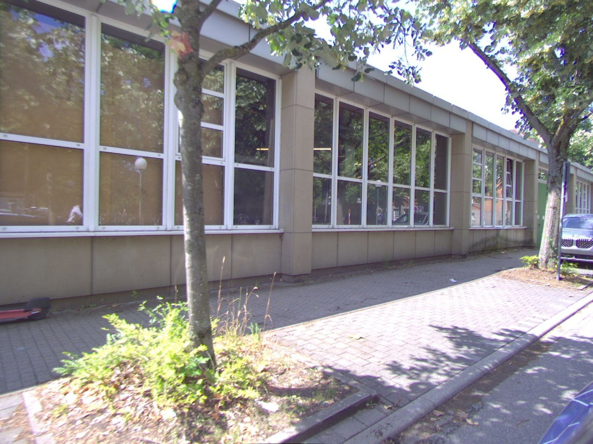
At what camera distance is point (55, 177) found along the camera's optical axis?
5.09 m

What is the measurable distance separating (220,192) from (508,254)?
12053mm

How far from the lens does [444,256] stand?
12365 mm

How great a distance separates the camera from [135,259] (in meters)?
5.56

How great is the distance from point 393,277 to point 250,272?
3363 millimetres

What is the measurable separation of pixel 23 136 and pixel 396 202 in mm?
9877

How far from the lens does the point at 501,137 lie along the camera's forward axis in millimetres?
14361

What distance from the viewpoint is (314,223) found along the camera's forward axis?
8.38 metres

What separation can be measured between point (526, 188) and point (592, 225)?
441cm

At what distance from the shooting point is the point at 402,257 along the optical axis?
1062 cm

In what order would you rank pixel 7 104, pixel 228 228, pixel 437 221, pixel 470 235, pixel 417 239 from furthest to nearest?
pixel 470 235 → pixel 437 221 → pixel 417 239 → pixel 228 228 → pixel 7 104

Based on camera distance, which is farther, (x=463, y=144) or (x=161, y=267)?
(x=463, y=144)

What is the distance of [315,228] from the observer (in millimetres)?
8216

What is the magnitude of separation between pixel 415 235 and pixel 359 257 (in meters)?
2.70

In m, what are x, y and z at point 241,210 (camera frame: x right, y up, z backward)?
(-1.27, 0.26, -8.40)

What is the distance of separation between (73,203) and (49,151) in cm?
75

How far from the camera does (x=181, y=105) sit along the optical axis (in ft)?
8.90

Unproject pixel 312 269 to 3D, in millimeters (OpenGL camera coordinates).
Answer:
(353, -1039, -8274)

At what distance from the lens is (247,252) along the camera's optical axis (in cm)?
702

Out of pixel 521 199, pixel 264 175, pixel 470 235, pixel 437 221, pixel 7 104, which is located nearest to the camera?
pixel 7 104

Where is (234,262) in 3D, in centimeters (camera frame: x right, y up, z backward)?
(-116, -72, -683)

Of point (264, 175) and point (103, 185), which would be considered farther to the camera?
point (264, 175)

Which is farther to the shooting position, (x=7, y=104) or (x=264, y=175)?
(x=264, y=175)
